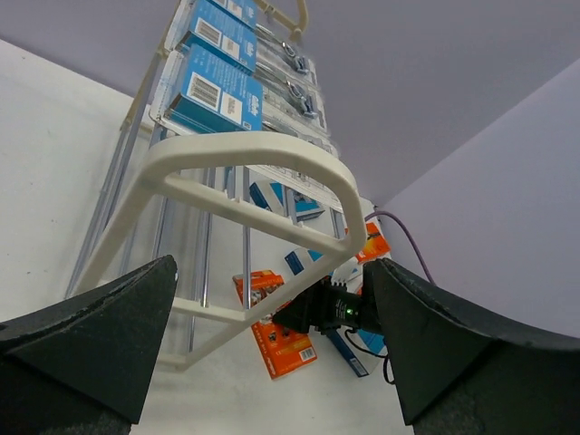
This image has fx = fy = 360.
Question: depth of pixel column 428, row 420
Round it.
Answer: Around 9 centimeters

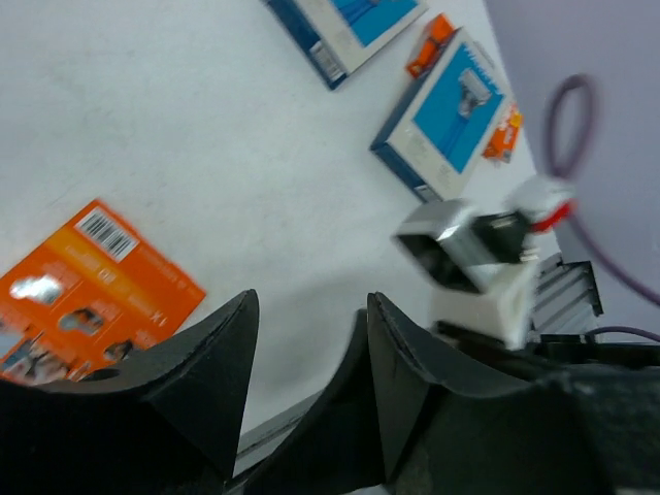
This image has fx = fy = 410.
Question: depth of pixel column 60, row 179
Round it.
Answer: Around 28 centimeters

